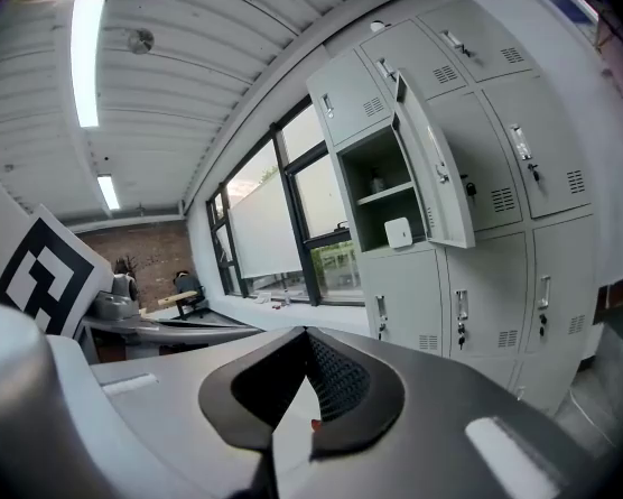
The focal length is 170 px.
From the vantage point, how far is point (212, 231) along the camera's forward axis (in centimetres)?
328.8

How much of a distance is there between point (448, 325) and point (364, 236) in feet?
1.472

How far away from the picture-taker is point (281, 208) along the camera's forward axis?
191.8 centimetres

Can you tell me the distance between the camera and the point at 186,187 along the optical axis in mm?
2931

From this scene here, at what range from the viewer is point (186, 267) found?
3.506m

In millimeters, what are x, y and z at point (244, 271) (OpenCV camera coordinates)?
(-1116, 384, 2729)

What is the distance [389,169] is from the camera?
811 mm

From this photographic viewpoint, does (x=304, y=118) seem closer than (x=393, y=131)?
No

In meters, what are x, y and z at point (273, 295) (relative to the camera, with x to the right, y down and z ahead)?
(-0.512, 0.634, 2.269)

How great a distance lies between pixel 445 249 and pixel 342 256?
113.9 centimetres

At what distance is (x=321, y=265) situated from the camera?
1762 millimetres

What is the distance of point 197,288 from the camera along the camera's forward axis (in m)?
3.509

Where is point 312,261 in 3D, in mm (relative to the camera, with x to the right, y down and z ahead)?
(6, 130, 1778)

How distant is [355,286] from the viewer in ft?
5.071

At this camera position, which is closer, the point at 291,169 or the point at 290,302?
the point at 291,169

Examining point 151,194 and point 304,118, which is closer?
point 304,118

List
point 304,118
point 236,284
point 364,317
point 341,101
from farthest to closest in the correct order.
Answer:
point 236,284, point 304,118, point 364,317, point 341,101

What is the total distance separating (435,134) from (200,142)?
9.217ft

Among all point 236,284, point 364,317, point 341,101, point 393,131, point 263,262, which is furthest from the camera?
point 236,284

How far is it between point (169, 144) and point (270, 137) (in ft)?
4.684

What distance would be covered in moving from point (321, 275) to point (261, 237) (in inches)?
39.87

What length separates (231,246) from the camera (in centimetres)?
279.7

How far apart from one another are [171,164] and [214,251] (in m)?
1.933
